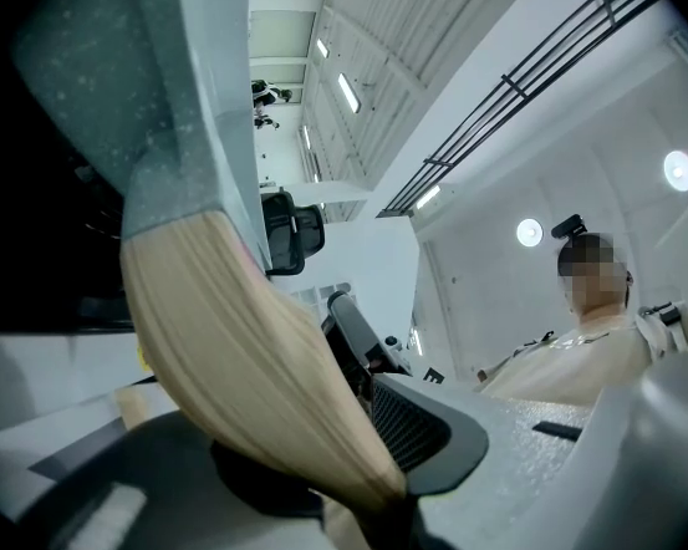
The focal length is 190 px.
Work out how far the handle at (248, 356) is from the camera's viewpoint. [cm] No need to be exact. 5 cm.
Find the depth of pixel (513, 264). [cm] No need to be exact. 306 cm.
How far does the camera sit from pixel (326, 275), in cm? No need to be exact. 286 cm.
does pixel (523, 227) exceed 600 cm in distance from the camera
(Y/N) N.
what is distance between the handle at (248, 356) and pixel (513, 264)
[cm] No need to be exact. 463 cm.
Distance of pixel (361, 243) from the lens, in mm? 3199 mm.
